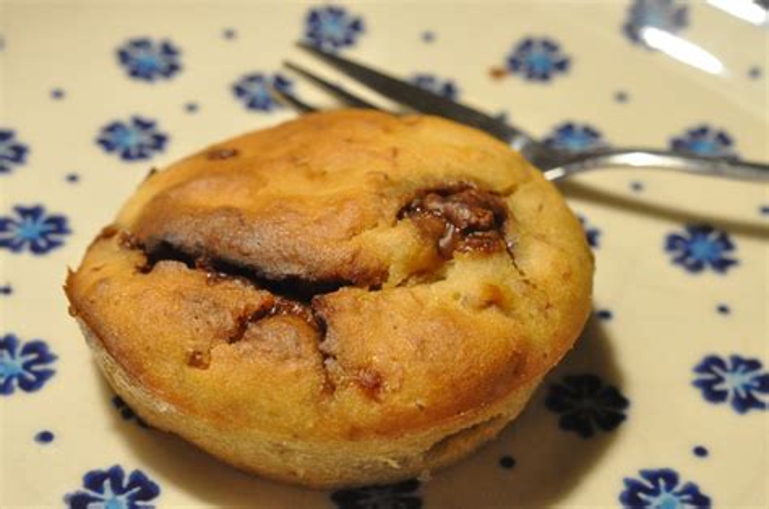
**From the camera's point of view, is the point at (77, 383) more than 42 cm away? Return a boolean.**
False

**Along the viewing direction, how far away is the fork tine located at (414, 94)? No need to be exact.**
I'd estimate 27 cm.

**Need depth of the point at (411, 427) from the camera. No need to be exact.**
Depth: 20 cm.

